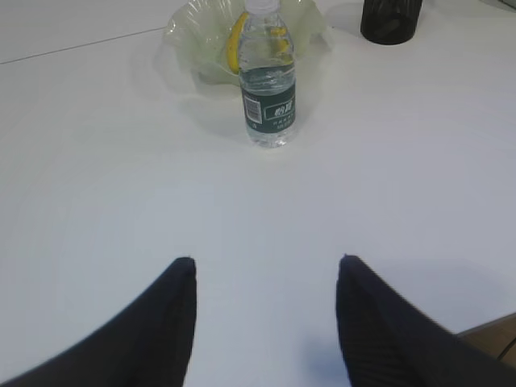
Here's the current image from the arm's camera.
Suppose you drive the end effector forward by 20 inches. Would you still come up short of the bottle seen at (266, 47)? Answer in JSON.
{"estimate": false}

